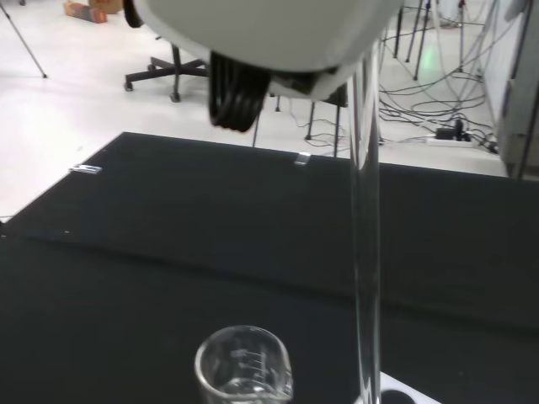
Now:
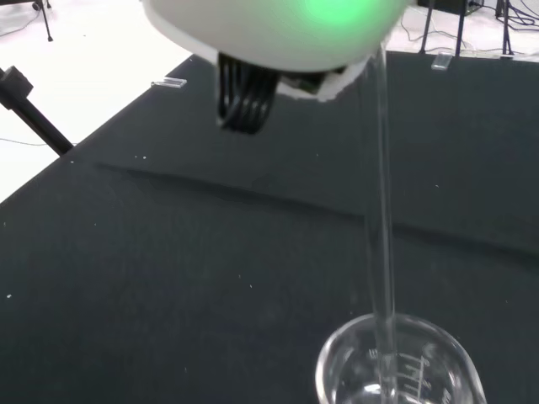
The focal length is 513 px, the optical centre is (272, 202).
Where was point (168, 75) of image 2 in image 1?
[83, 163]
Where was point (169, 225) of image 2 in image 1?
[89, 285]
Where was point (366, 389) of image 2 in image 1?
[233, 381]
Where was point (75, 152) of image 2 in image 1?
[4, 228]
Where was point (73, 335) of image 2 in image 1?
[15, 368]
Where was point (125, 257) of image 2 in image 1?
[53, 310]
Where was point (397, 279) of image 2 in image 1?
[260, 316]
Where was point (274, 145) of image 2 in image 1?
[175, 221]
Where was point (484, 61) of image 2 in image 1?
[332, 159]
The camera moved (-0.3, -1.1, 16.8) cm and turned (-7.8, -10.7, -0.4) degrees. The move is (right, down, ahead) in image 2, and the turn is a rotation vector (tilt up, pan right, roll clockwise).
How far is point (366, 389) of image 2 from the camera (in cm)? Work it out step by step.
Match in image 1: (233, 381)
Lens distortion: small
Corrected for the turn = (233, 381) rotated by (7.8, 10.7, 0.4) degrees = (328, 306)
Disparity in y = 306 - 389 = -83 px
Pixels from centre = 306 - 202 = 104 px
Depth = (focal length * move down - pixels from centre * move ahead) / disparity = (513 * (-1.1) - 104 * 16.8) / (-83) = (-564.3 - 1747.2) / (-83) = -2311.5 / (-83) = 27.8 cm
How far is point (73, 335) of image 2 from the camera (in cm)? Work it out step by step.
Match in image 1: (15, 368)
Lens distortion: small
Corrected for the turn = (15, 368) rotated by (7.8, 10.7, 0.4) degrees = (131, 284)
Disparity in x = 131 - 73 = 58 px
Pixels from centre = 131 - 272 = -141 px
Depth = (focal length * move right - pixels from centre * move ahead) / disparity = (513 * (-0.3) - (-141) * 16.8) / 58 = (-153.9 - (-2368.8)) / 58 = 2214.9 / 58 = 38.2 cm
